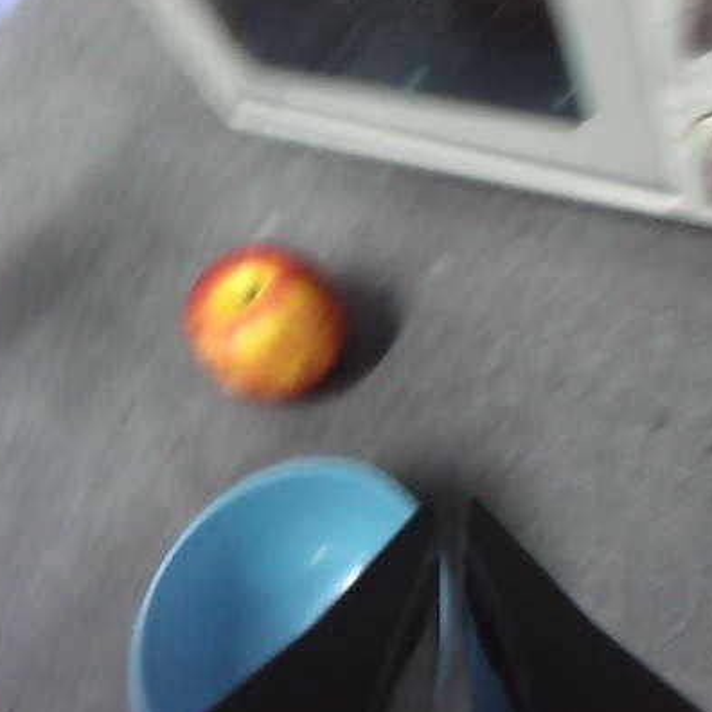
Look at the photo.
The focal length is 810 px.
Does a 7.9 cm forward stroke of the gripper leave the fingertips short of the blue bowl near [283, 542]?
yes
gripper stays still: does the blue bowl near [283, 542] need to go right to line up with it?
yes
Quick one: left or right to back the gripper off from the apple near [263, 315]?
right
To get to the blue bowl near [283, 542], does the apple near [263, 315] need to travel up or down in the frame?
down
